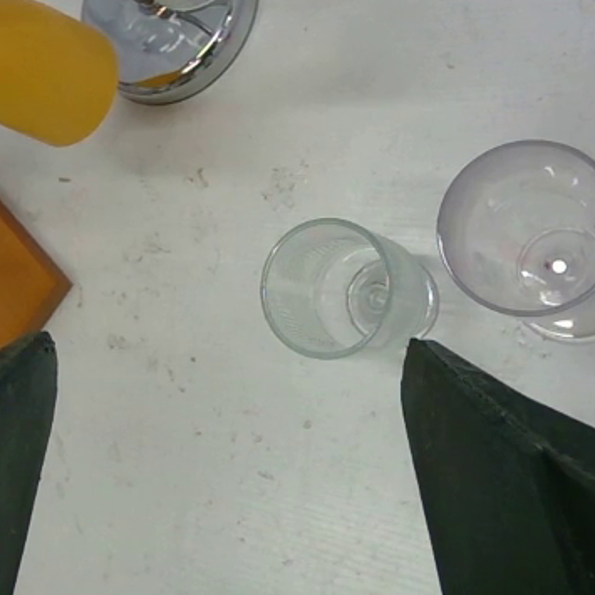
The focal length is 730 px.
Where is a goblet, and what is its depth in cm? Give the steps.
Position in the image: (540, 257)
Edges: (509, 314), (589, 158)
Size in pixels = sqrt((589 - 509)**2 + (314 - 158)**2) = 175 px
Real size ~ 5.1 cm
Distance from the camera = focal length * real size / size in pixels = 730 * 5.1 / 175 = 21.3 cm
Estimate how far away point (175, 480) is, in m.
0.504
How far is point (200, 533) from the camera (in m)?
0.490
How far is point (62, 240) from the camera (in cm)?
57.5
